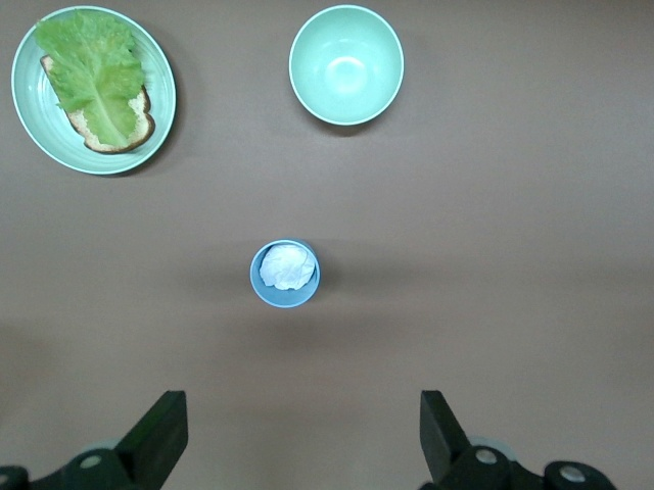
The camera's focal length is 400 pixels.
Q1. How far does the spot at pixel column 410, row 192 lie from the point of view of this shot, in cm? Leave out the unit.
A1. 54.1

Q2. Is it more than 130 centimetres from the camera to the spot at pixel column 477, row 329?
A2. no

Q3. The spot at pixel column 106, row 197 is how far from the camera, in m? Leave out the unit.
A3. 0.534

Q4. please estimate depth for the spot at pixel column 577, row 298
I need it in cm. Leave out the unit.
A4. 57.0

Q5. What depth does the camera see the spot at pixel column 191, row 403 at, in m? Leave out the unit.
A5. 0.584

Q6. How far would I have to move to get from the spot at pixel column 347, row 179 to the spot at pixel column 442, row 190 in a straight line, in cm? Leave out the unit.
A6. 13.1

